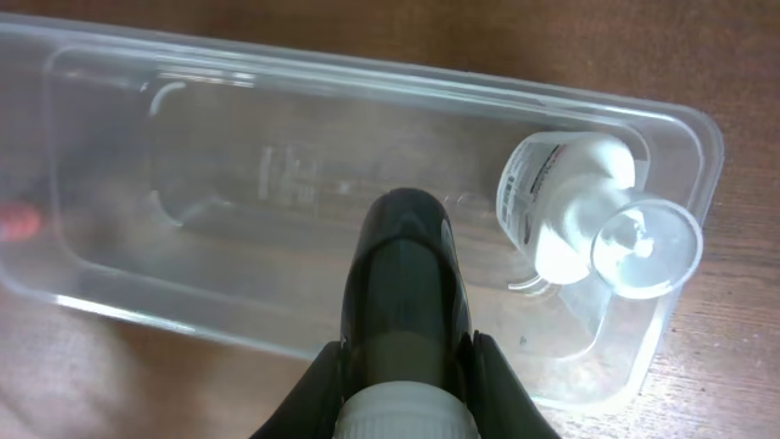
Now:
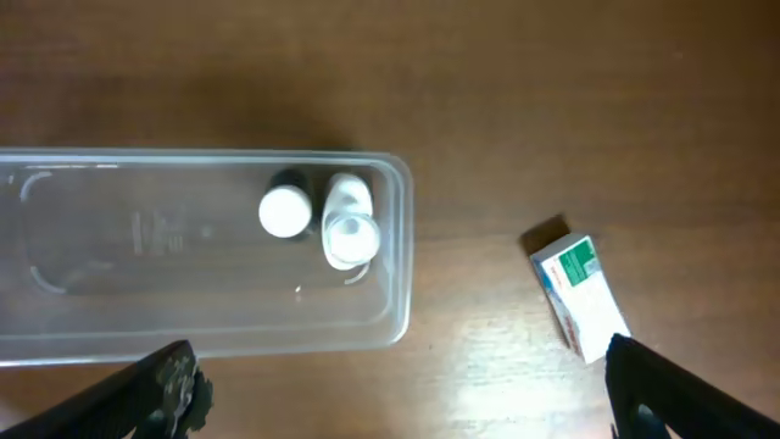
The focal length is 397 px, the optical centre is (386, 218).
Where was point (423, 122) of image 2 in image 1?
[689, 75]
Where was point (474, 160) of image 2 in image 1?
[761, 146]
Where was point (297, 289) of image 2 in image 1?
hidden
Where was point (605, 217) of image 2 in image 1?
out of view
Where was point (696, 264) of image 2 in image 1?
out of view
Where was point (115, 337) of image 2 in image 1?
[223, 290]
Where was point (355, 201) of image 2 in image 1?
[611, 177]
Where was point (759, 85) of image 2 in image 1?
out of view
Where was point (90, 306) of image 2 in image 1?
[204, 249]
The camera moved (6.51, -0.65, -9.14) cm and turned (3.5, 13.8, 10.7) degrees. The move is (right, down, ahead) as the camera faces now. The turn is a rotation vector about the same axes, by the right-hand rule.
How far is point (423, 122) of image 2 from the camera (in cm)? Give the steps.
Same point in image 1: (689, 75)
Lens distortion: small
With the camera's turn undone = (689, 75) rotated by (-3.5, -13.8, -10.7) degrees = (531, 80)
Disparity in x = 531 − 423 = 108 px
Pixels from centre = 531 − 386 = 145 px
Depth = (focal length × move right − pixels from centre × move ahead) / disparity = (397 × 6.51 − 145 × (-9.14)) / 108 = (2584.47 − (-1325.3)) / 108 = 3909.77 / 108 = 36.2 cm
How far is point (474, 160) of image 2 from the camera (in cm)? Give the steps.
Same point in image 1: (761, 146)
Lens distortion: small
With the camera's turn undone = (761, 146) rotated by (-3.5, -13.8, -10.7) degrees = (595, 132)
Disparity in x = 595 − 474 = 121 px
Pixels from centre = 595 − 386 = 209 px
Depth = (focal length × move right − pixels from centre × move ahead) / disparity = (397 × 6.51 − 209 × (-9.14)) / 121 = (2584.47 − (-1910.26)) / 121 = 4494.73 / 121 = 37.1 cm
